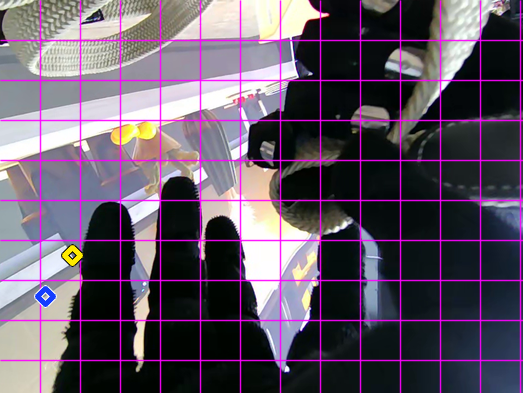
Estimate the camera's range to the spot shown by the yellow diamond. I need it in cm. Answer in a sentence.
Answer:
The spot shown by the yellow diamond has a depth from the camera of 37.3 cm.
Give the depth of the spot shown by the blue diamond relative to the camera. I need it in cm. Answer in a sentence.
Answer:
From the viewpoint of this photo, the spot shown by the blue diamond is 33.8 cm away.
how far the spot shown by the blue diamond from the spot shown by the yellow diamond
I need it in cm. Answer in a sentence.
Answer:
From the spot shown by the blue diamond to the spot shown by the yellow diamond it is 5.8 cm.
